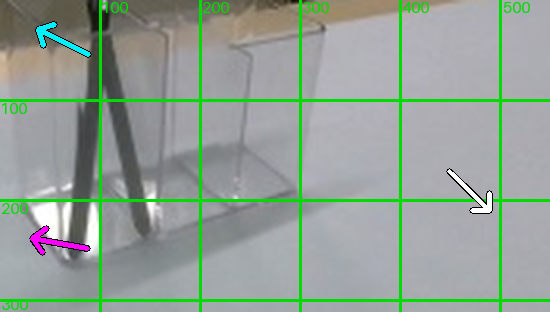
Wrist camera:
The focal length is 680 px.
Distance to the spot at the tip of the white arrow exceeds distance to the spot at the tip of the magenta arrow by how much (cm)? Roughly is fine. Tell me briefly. 7cm more distance.
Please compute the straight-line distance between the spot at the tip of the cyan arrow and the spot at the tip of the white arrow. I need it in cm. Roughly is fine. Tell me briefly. Estimated: 24cm.
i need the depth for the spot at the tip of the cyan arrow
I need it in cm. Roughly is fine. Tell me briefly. Somewhere near 23cm.
